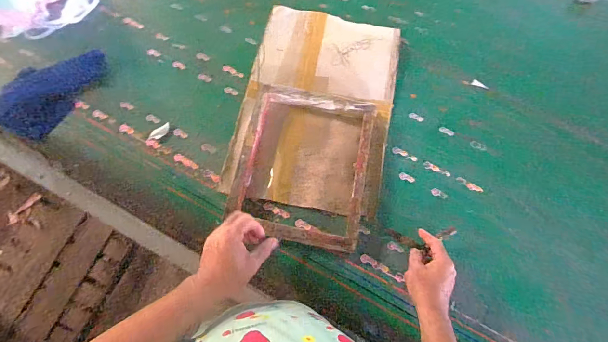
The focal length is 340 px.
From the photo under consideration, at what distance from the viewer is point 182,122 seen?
79.8 cm

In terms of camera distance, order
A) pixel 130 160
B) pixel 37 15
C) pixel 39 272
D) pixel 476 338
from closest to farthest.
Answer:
pixel 476 338, pixel 130 160, pixel 37 15, pixel 39 272

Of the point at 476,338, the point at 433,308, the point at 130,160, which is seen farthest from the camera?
the point at 130,160

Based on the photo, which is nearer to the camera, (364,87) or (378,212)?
(378,212)

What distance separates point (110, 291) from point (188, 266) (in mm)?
1126

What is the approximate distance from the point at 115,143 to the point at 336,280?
577 millimetres

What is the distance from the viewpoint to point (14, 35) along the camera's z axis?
0.870 meters

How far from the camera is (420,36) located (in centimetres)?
90.2

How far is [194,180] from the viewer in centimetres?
75.4

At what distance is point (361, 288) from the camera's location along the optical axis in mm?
695

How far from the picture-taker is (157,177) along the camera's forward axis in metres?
0.762

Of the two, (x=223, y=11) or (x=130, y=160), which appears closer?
(x=130, y=160)

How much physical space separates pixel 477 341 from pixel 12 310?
6.048 ft

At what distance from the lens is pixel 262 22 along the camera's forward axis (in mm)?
898

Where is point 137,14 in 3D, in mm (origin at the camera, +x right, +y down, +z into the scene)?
(-446, -419, 918)

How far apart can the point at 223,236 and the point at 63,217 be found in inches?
57.64

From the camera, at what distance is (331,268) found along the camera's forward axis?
0.715m

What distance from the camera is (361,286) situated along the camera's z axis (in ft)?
2.283

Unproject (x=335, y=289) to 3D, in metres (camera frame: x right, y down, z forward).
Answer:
(0.065, 0.243, 0.705)

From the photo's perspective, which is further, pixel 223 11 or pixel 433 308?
pixel 223 11

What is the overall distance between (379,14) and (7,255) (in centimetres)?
195.3

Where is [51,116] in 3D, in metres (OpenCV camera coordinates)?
(-0.582, -0.126, 0.790)

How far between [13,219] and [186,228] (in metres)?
1.497
